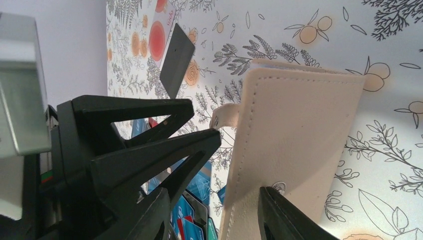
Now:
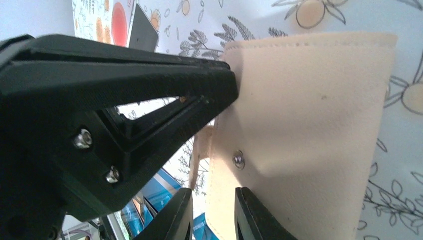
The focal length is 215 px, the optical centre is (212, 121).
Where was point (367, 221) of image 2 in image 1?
[345, 160]
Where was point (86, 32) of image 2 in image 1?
[120, 44]
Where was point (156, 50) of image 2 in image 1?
[192, 58]
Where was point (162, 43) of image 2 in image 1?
[198, 53]
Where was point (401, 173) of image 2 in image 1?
[361, 126]
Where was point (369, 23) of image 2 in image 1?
[341, 41]
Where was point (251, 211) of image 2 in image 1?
on the gripper
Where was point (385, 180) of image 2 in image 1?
[353, 132]
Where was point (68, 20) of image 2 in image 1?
[101, 33]
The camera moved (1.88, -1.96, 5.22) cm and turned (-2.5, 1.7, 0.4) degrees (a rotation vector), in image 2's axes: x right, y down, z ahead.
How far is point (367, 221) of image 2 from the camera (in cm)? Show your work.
Same point in image 1: (345, 160)
Lens distortion: small
Corrected for the turn = (345, 160) rotated by (2.5, -1.7, -0.4) degrees = (336, 149)
Disparity in y = 149 - 221 = -72 px
Pixels from centre = 149 - 121 = 28 px
Depth = (focal length · move down - pixels from centre · move ahead) / disparity = (215 · (-1.96) - 28 · 5.22) / (-72) = (-421.4 - 146.16) / (-72) = -567.56 / (-72) = 7.9 cm
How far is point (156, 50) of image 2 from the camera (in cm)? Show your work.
Same point in image 1: (192, 58)
Lens distortion: small
Corrected for the turn = (192, 58) rotated by (2.5, -1.7, -0.4) degrees = (185, 48)
Disparity in x = 185 - 156 = 29 px
Pixels from centre = 185 - 212 = -27 px
Depth = (focal length · move right - pixels from centre · move ahead) / disparity = (215 · 1.88 - (-27) · 5.22) / 29 = (404.2 - (-140.94)) / 29 = 545.14 / 29 = 18.8 cm
